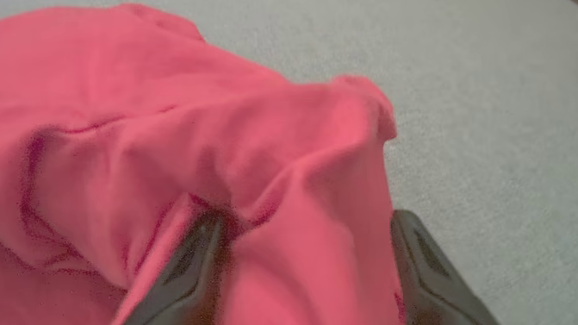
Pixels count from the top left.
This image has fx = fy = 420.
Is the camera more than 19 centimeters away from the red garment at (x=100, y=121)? Nope.
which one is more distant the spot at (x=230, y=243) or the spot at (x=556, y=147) spot at (x=556, y=147)
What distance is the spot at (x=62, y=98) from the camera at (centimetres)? 10.8
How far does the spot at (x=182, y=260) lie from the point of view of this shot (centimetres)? 8.7
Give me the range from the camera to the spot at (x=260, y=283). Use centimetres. 8.6
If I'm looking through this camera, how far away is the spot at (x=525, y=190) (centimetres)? 23.9
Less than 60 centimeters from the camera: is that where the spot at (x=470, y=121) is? Yep.
